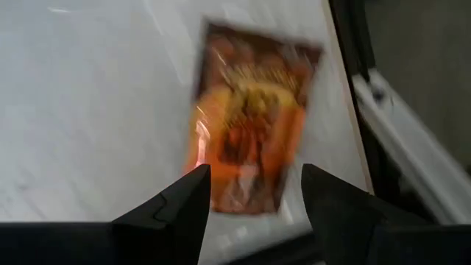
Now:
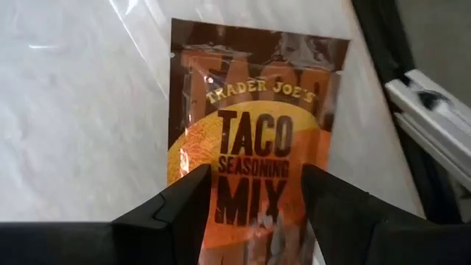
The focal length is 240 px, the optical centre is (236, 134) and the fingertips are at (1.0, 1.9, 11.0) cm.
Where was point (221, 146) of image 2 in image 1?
[228, 109]
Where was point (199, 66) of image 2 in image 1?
[218, 50]
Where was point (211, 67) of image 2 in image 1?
[226, 52]
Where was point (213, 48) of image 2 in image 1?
[230, 38]
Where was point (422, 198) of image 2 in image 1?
[371, 176]
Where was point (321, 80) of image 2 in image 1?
[303, 73]
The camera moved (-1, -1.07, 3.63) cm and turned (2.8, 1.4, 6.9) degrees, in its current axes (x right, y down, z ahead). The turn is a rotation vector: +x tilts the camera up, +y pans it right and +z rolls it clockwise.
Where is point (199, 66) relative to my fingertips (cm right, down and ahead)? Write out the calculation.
Same point in image 1: (218, 50)
Lens distortion: small
Without the rotation = (218, 50) rotated by (-2.8, -1.4, -6.9) degrees = (203, 66)
Parallax in x = 203 - 199 = 4 px, too small to triangulate
Estimated depth ~ 10.3 cm
Right of the camera = (x - centre x) * depth / focal length = (199 - 236) * 10.3 / 240 = -1.6 cm
Down from the camera = (y - centre y) * depth / focal length = (66 - 134) * 10.3 / 240 = -2.9 cm
From the fingertips = (right, down, depth) - fingertips = (-1.6, -2.9, 10.3) - (1.0, 1.9, 11.0) = (-2.6, -4.8, -0.7) cm
Between the fingers? no
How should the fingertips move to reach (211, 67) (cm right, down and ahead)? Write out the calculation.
Same point in image 1: (226, 52)
Lens distortion: small
Without the rotation = (226, 52) rotated by (-2.8, -1.4, -6.9) degrees = (211, 67)
Parallax in x = 211 - 211 = 0 px, too small to triangulate
Estimated depth ~ 10.4 cm
Right of the camera = (x - centre x) * depth / focal length = (211 - 236) * 10.4 / 240 = -1.1 cm
Down from the camera = (y - centre y) * depth / focal length = (67 - 134) * 10.4 / 240 = -2.9 cm
From the fingertips = (right, down, depth) - fingertips = (-1.1, -2.9, 10.4) - (1.0, 1.9, 11.0) = (-2.1, -4.8, -0.6) cm
Between the fingers? no
